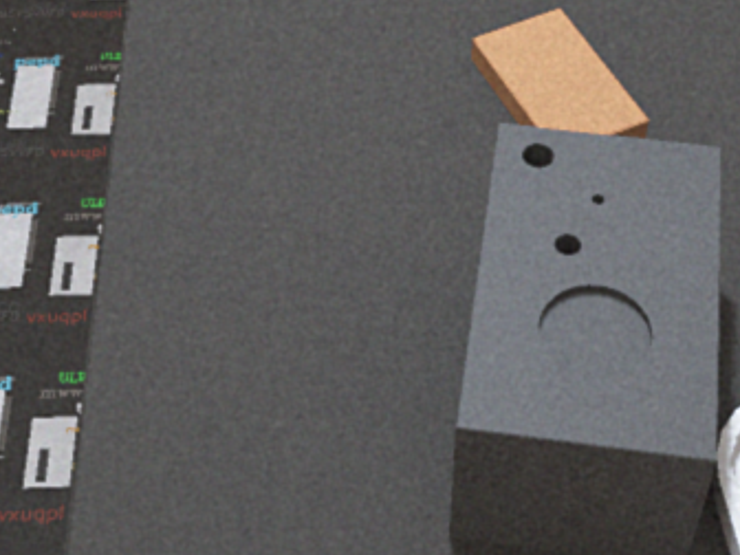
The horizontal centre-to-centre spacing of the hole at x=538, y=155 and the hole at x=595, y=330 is 8cm.
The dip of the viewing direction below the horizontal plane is 54 deg.
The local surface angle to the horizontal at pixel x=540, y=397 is 0 deg.
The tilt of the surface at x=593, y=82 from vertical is 90 deg.
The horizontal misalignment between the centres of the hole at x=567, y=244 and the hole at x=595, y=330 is 4cm.
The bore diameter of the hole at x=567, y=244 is 1cm.
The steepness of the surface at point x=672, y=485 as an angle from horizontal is 90 deg.
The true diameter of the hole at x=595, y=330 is 4cm.
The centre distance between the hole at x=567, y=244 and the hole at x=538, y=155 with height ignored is 4cm.
